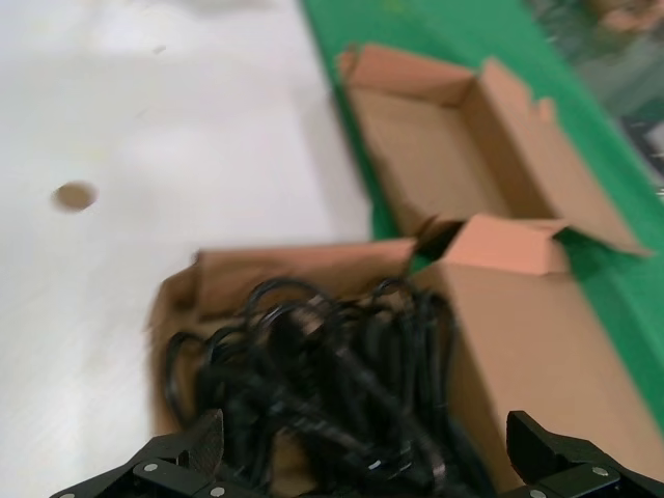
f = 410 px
(1) Next: point (x=226, y=129) or point (x=311, y=460), which is closer to the camera?
A) point (x=226, y=129)
B) point (x=311, y=460)
Solution: B
(2) How far from the camera would you say point (x=266, y=403) is?
A) 50.0 cm
B) 24.9 cm
Solution: B
(3) Point (x=535, y=112) vs point (x=57, y=300), which is nearer the lens?
A) point (x=535, y=112)
B) point (x=57, y=300)
Solution: B
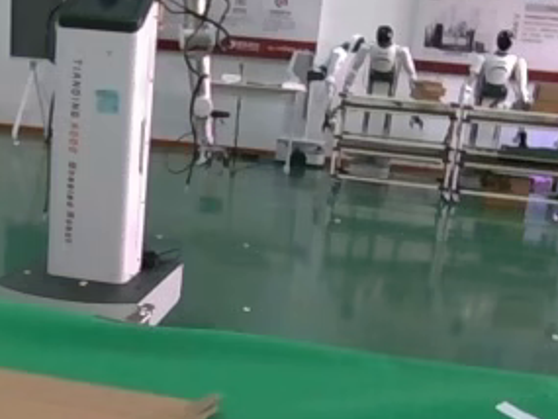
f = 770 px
(4) Next: point (x=169, y=243) or point (x=263, y=312), which is closer to the camera?
A) point (x=169, y=243)
B) point (x=263, y=312)
Solution: B
(5) How far from the camera would you say point (x=288, y=304) is?
A) 165.8 cm
B) 342.9 cm
Solution: B
(6) Point (x=275, y=181) vs point (x=220, y=218), which is nearer the lens?
A) point (x=220, y=218)
B) point (x=275, y=181)
Solution: A
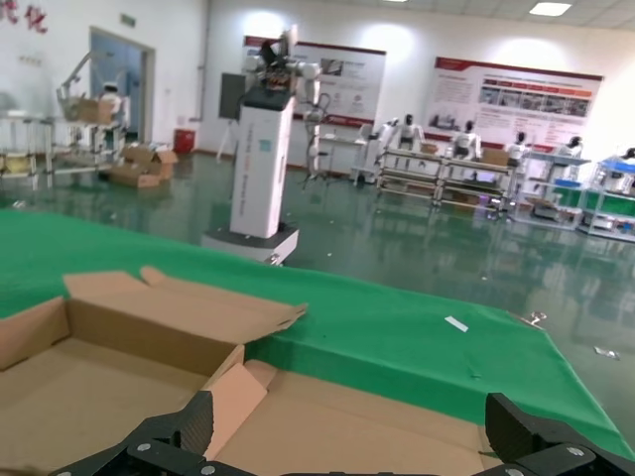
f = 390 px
(7) Next: point (x=260, y=284) or the lid at (x=397, y=427), which is closer to the camera?
A) point (x=260, y=284)
B) the lid at (x=397, y=427)
Solution: B
(8) How far from the camera would you say point (x=24, y=47) is?
A) 226.4 cm
B) 440.4 cm
Solution: B
(9) Point (x=422, y=258) vs point (x=571, y=347), which is nearer the lens?
A) point (x=422, y=258)
B) point (x=571, y=347)
Solution: B
